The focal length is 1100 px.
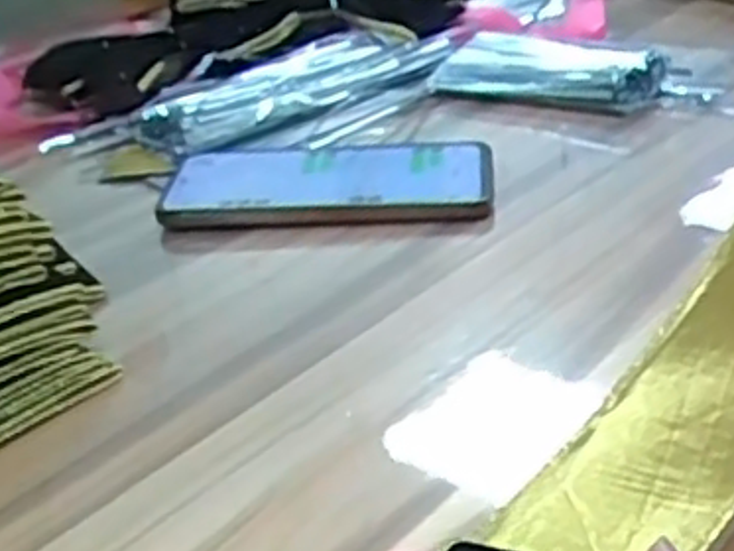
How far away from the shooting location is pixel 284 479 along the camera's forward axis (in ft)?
1.204

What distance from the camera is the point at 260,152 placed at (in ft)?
2.039

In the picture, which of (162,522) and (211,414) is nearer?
(162,522)

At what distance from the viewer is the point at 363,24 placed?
29.41 inches

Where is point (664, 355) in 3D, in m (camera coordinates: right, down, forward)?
(0.107, 0.029, 0.395)

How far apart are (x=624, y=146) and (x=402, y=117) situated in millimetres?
140

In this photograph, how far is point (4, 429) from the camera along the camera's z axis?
0.402 m

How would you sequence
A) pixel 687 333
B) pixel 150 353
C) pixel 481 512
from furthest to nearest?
pixel 150 353, pixel 687 333, pixel 481 512

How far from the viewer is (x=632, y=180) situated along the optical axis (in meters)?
0.555

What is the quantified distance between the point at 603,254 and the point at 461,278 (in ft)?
0.219

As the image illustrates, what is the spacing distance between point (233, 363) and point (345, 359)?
46 millimetres

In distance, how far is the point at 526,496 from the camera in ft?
1.129

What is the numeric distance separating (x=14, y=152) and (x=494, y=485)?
0.448 meters

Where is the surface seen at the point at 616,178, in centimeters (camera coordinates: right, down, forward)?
(12.8, -5.0, 56.4)

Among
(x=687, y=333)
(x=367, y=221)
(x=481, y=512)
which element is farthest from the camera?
(x=367, y=221)

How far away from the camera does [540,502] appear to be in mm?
342

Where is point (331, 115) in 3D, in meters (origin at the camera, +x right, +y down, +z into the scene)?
(-0.021, -0.096, 0.668)

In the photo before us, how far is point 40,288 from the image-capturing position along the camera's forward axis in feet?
1.448

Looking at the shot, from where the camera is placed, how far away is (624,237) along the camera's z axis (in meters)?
0.508

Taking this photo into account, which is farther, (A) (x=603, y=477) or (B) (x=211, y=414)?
(B) (x=211, y=414)

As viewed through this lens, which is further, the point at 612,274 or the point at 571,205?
the point at 571,205

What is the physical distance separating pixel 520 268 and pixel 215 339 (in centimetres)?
13.7

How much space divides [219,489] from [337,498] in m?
0.041
